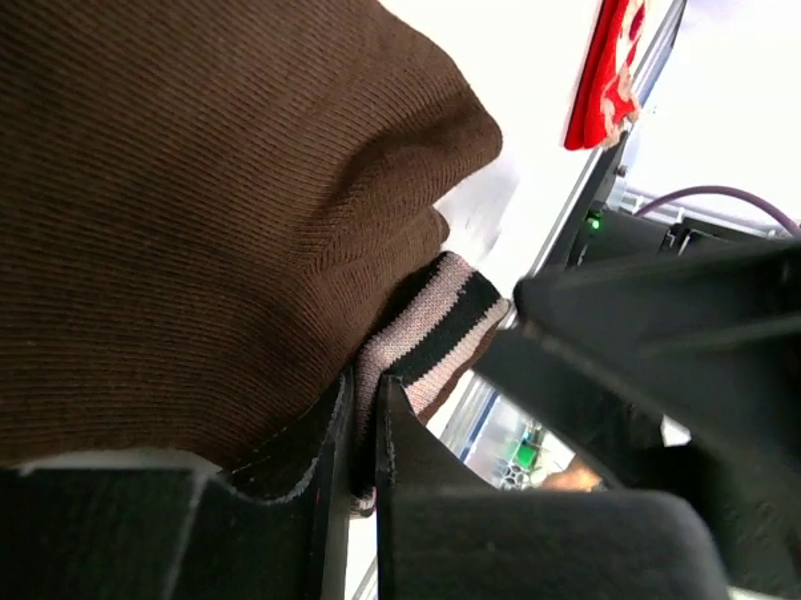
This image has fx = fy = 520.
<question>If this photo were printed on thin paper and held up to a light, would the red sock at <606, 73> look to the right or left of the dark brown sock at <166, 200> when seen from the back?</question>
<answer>left</answer>
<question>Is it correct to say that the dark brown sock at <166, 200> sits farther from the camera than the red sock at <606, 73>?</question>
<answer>no</answer>
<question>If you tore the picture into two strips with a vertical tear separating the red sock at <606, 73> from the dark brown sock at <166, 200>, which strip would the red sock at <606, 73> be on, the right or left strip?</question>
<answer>right</answer>
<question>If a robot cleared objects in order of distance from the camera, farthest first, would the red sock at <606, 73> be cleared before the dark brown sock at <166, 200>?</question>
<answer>yes</answer>
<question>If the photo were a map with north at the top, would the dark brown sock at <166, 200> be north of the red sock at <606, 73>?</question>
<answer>no</answer>
